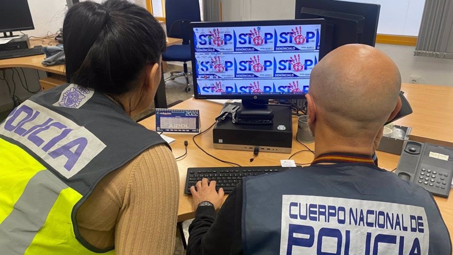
1. Okay, and how long is the metal cup at (x=304, y=131)?
Options: 0.20 meters | 0.40 meters | 0.10 meters
0.10 meters
2. how far the computer keyboard at (x=227, y=175) from the metal cup at (x=304, y=131)
Options: 0.18 meters | 0.35 meters | 0.10 meters | 0.65 meters
0.35 meters
3. Taking depth into account, what's the distance between the desktop computer tower at (x=257, y=133) and the computer monitor at (x=255, y=59)?
Options: 0.12 meters | 0.25 meters
0.25 meters
4. What's the end-to-end length of the desktop computer tower at (x=257, y=133)?
Options: 0.17 meters | 0.27 meters
0.27 meters
5. How long does the computer monitor at (x=255, y=59) measure from end to end?
Options: 0.45 meters | 0.24 meters | 0.85 meters | 1.62 meters
0.45 meters
